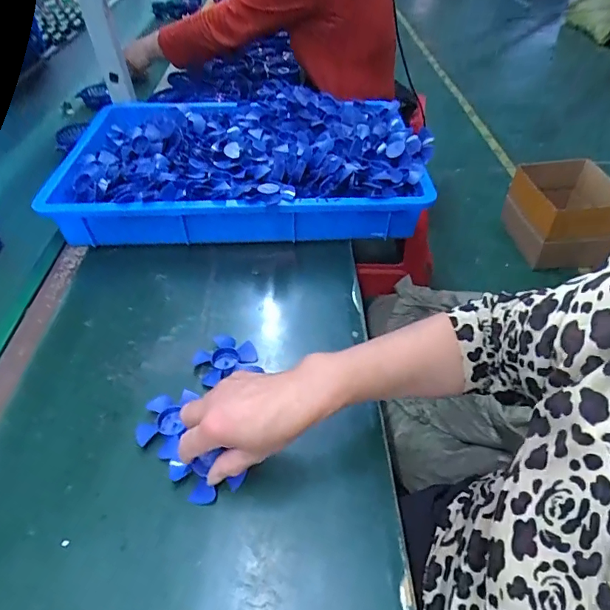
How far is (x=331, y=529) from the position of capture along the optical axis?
379mm

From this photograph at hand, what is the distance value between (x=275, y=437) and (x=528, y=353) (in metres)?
0.213

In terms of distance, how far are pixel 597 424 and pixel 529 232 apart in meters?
1.430

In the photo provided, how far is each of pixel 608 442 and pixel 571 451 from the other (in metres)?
0.024

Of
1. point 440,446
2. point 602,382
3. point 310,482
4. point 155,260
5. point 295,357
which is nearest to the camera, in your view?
point 602,382

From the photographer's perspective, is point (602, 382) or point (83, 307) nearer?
point (602, 382)

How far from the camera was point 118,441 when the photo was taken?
1.409ft

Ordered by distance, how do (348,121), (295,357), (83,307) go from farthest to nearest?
(348,121) > (83,307) > (295,357)

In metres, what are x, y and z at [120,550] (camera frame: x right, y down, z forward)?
(-0.157, 0.209, 0.369)

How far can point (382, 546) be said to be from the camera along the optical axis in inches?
14.35

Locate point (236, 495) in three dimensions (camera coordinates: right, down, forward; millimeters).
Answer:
(-63, 176, 401)

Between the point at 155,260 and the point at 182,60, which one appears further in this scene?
the point at 182,60

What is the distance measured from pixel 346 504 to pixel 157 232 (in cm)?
44.7

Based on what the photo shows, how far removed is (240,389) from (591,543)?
9.82 inches

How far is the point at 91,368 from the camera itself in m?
0.496

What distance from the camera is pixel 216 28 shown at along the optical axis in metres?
0.954

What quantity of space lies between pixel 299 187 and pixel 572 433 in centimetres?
48.0

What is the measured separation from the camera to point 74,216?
0.596 metres

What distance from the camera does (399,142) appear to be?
684 millimetres

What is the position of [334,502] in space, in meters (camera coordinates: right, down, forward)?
(0.027, 0.182, 0.398)

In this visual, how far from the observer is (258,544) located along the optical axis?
1.212 ft

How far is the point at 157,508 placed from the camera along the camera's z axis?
39.0 centimetres

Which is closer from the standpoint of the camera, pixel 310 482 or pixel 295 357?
pixel 310 482
